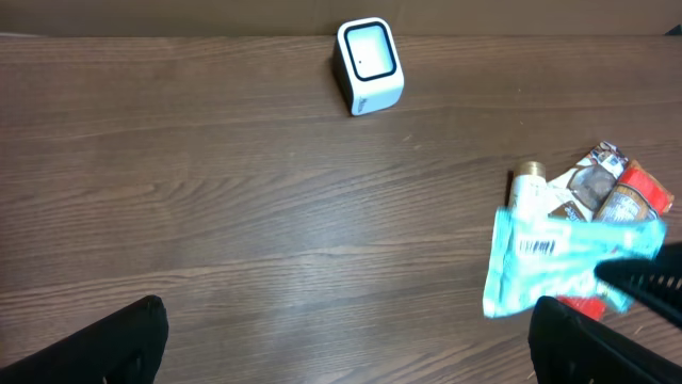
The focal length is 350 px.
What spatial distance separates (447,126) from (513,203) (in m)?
0.169

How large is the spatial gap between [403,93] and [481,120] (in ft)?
0.493

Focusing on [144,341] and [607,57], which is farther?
[607,57]

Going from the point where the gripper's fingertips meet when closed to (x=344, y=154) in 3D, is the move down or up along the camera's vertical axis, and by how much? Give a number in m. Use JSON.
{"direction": "up", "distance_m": 0.096}

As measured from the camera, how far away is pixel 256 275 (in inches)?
18.73

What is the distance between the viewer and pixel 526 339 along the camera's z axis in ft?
0.285

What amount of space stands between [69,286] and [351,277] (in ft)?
1.192

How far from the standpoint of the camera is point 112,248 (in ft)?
1.493

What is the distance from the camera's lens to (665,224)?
0.622 meters

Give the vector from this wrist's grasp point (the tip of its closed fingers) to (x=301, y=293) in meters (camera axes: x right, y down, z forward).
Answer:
(-0.057, 0.106, 0.383)

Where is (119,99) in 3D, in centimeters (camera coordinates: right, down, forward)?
(-33.7, -14.1, 51.8)

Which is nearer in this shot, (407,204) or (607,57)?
(407,204)

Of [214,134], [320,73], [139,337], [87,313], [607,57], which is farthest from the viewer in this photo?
[607,57]

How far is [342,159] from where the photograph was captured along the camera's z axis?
1.809 ft

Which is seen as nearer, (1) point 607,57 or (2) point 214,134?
(2) point 214,134

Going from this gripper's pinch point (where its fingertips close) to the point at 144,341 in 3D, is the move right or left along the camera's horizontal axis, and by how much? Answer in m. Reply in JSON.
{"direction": "left", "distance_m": 0.048}

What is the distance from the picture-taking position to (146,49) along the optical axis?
21.68 inches

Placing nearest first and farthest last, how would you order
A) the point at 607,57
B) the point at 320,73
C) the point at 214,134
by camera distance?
1. the point at 214,134
2. the point at 320,73
3. the point at 607,57

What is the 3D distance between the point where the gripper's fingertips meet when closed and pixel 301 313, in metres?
0.401

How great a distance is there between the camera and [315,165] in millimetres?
540

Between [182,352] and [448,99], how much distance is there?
22.48 inches

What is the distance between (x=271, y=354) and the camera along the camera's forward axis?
44.9cm

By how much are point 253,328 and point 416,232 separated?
10.72 inches

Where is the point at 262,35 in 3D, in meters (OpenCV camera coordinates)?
(-0.139, -0.272, 0.596)

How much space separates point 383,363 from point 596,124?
0.606 meters

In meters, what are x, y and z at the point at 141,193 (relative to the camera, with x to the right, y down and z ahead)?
(-0.283, 0.001, 0.482)

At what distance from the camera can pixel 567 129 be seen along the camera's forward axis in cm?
65.2
